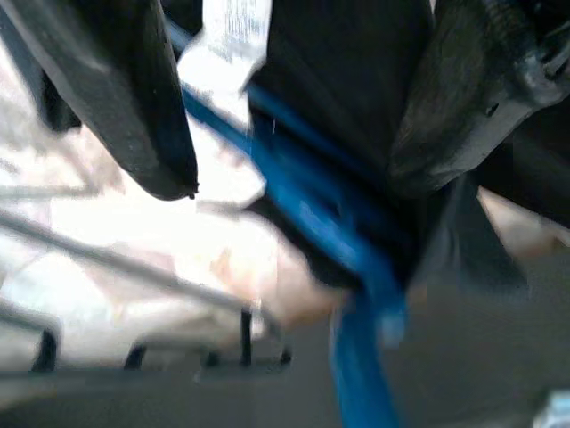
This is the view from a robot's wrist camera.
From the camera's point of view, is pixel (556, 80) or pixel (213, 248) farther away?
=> pixel (213, 248)
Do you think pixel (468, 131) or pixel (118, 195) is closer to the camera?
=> pixel (468, 131)
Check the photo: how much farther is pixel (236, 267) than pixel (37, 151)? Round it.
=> 25 cm
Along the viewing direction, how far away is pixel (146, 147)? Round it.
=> 7 cm
